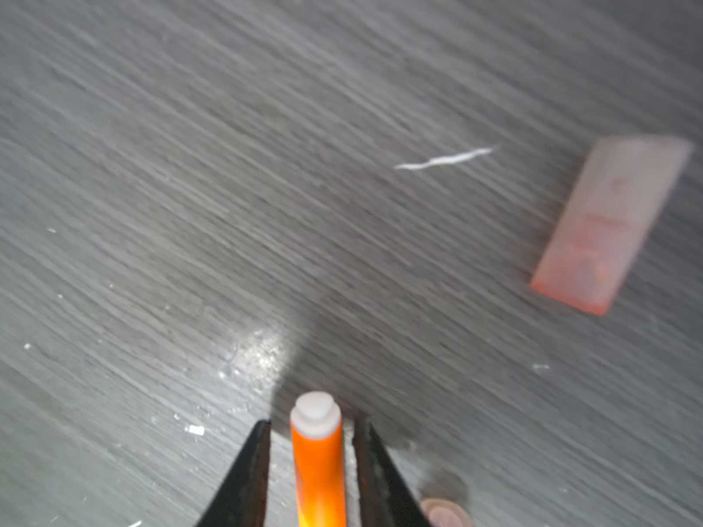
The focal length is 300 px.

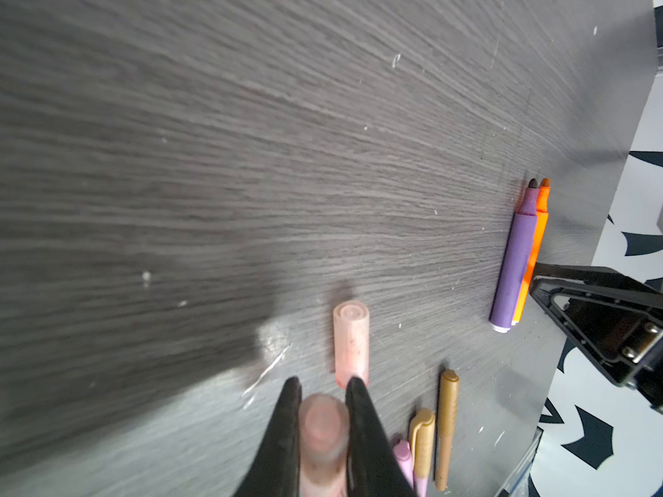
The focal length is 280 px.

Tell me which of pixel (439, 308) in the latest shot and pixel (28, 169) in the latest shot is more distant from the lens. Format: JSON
{"result": "pixel (439, 308) in the latest shot"}
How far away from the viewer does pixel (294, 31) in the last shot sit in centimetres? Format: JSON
{"result_cm": 8.1}
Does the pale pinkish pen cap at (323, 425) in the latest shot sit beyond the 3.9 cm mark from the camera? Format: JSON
{"result": true}
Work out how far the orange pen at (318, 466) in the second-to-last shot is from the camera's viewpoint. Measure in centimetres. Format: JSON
{"result_cm": 8.5}
